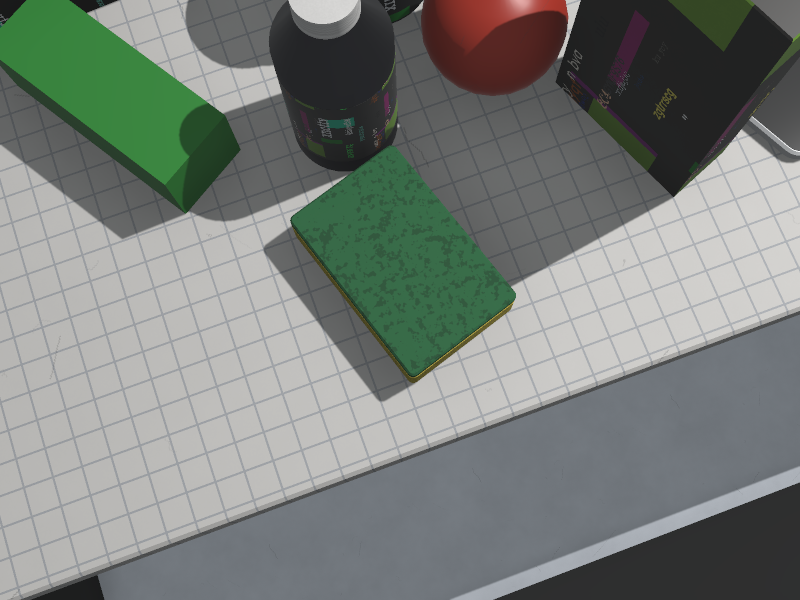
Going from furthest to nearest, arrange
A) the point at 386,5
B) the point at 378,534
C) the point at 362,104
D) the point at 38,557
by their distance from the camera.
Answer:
the point at 378,534 → the point at 386,5 → the point at 38,557 → the point at 362,104

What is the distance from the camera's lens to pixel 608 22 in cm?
45.6

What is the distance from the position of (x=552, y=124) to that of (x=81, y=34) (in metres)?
0.25

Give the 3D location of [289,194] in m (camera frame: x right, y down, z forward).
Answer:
(-0.059, -0.057, 0.534)

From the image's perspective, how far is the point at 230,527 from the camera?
4.597ft

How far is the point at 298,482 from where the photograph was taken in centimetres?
49.9

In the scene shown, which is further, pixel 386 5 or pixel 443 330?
pixel 386 5

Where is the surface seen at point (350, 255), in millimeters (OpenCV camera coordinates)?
(-25, -22, 498)

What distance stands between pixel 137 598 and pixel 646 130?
3.688ft

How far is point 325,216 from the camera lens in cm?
50.3

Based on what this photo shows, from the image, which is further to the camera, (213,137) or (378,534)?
(378,534)

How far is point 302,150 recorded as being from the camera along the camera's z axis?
1.767ft

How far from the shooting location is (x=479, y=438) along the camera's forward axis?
4.674 ft

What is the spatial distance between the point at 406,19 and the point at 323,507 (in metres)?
0.97

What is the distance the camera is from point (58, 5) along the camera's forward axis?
51.1cm

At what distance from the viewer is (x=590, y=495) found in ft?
4.61

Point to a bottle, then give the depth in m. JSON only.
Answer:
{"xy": [337, 78], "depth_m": 0.439}

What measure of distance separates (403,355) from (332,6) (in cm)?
16.9

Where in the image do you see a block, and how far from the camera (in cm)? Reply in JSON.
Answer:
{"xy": [117, 99], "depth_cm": 49.9}
